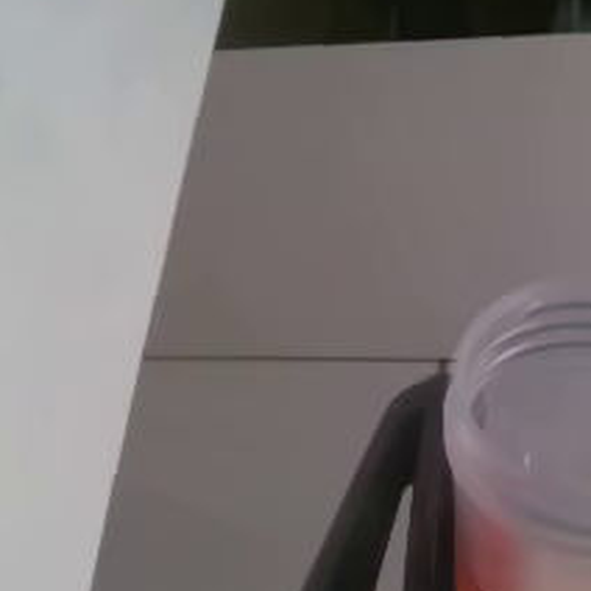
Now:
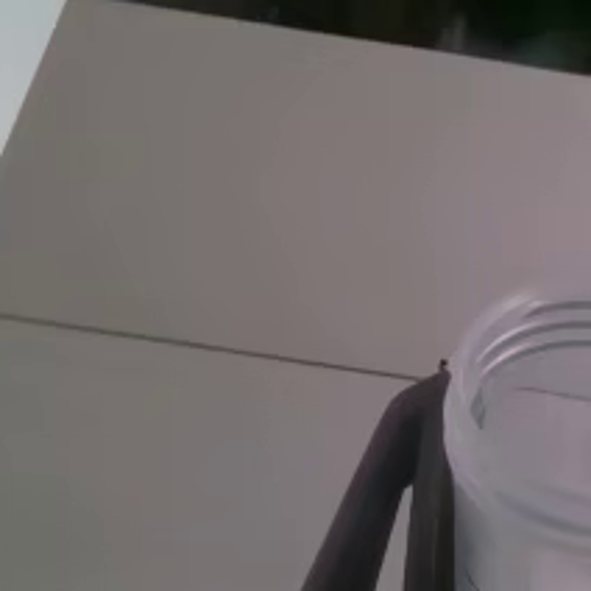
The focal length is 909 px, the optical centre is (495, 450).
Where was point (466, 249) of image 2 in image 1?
out of view
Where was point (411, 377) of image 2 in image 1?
hidden
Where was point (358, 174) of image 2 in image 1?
[491, 168]
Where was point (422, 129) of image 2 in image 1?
[548, 113]
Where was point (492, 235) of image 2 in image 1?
out of view
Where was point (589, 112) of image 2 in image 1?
out of view
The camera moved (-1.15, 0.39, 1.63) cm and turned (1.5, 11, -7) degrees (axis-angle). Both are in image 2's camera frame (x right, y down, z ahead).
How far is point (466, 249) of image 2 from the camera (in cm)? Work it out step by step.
Same point in image 1: out of view, so can't triangulate
Depth ≈ 111.7 cm
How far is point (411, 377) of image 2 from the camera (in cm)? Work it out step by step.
Same point in image 1: hidden, so can't triangulate
Depth ≈ 111.5 cm
